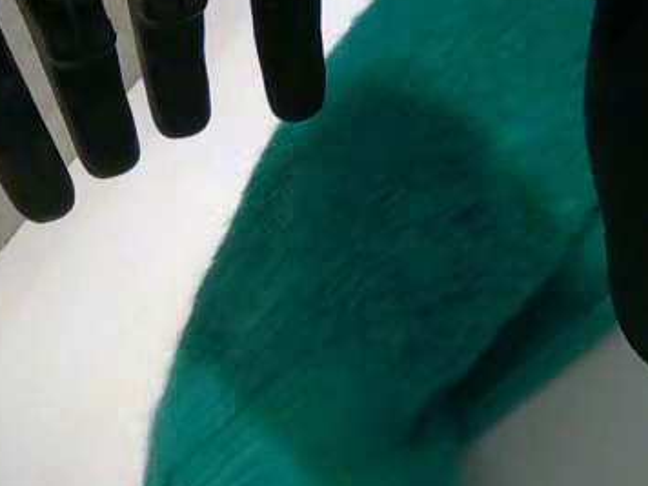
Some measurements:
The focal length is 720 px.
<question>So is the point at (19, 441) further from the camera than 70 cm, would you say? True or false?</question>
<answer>false</answer>
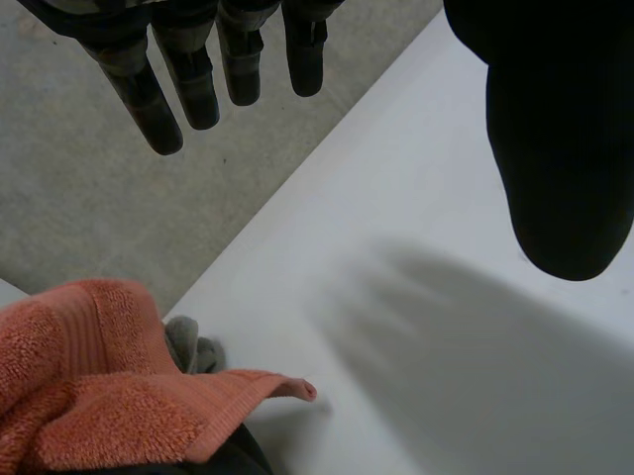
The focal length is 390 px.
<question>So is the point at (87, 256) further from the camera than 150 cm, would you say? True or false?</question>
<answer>false</answer>
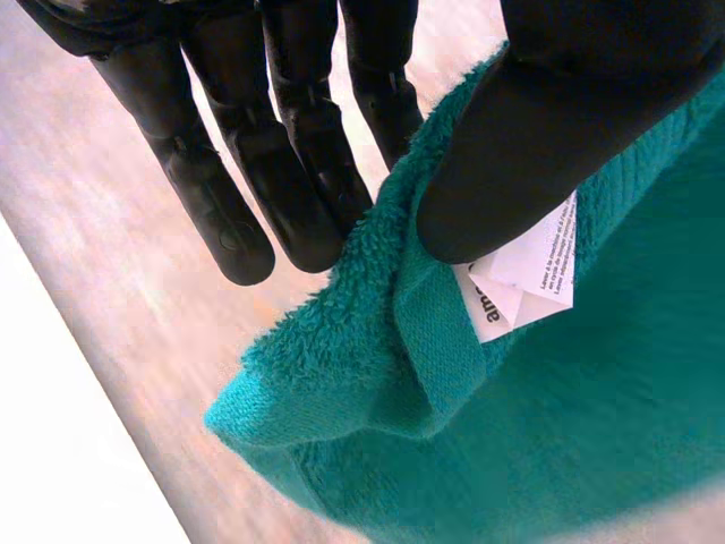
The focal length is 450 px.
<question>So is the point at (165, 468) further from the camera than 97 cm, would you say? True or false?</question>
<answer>false</answer>
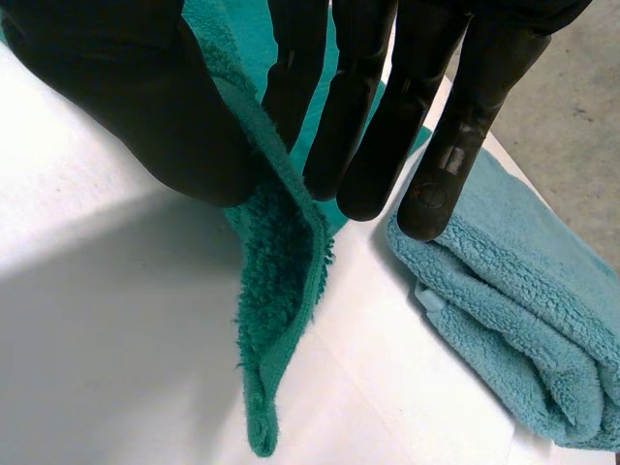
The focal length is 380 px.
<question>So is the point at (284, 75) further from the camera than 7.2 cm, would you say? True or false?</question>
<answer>true</answer>
